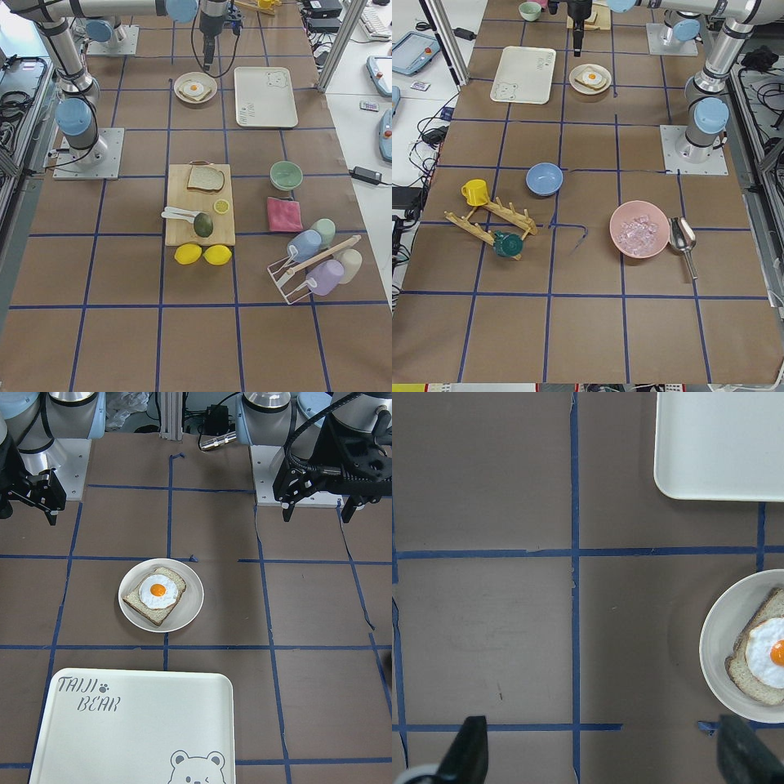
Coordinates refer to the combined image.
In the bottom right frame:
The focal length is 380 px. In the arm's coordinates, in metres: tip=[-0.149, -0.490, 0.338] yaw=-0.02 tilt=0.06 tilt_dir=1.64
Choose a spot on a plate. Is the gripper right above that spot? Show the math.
Plate: at (718, 637)
Spot straight below the gripper: (582, 617)
Gap right in the image ≈ 0.177 m
Gap up in the image ≈ -0.029 m
Image right, in the arm's axes = (cos(yaw), sin(yaw)) = (cos(-0.02), sin(-0.02)) = (1.000, -0.020)
Image up, in the arm's axes = (-sin(yaw), cos(yaw)) = (0.020, 1.000)
Move = gap right × image right + gap up × image up = 0.177 × (1.000, -0.020) + (-0.029) × (0.020, 1.000) = (0.176, -0.033) m
New position = tip + move = (-0.149, -0.490) + (0.176, -0.033) = (0.027, -0.523) m
Distance to move = √(0.176² + (-0.033)²) = 0.179 m
Lined up (within 0.02 m)? 0.179 ≥ 0.02, so no
